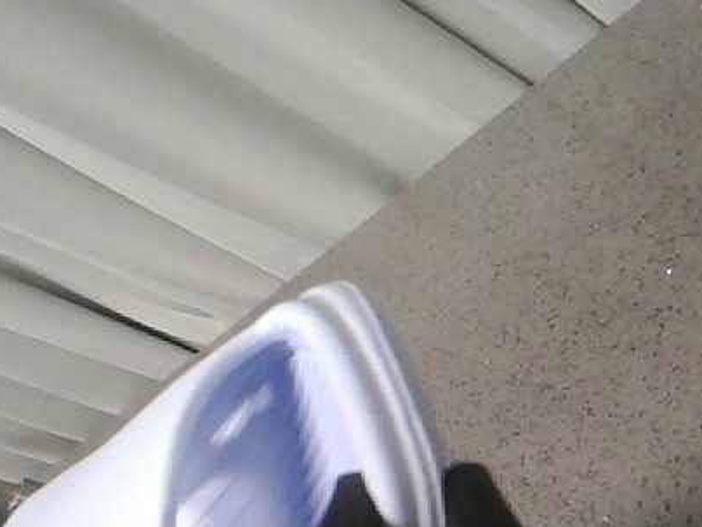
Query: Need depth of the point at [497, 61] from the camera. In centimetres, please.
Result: 64.9
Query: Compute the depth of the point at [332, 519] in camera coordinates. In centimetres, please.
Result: 9.8
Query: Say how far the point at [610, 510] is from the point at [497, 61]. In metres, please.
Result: 0.372
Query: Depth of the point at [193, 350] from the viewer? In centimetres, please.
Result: 108.9
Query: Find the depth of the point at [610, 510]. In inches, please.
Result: 15.6
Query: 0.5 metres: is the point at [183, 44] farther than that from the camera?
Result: yes
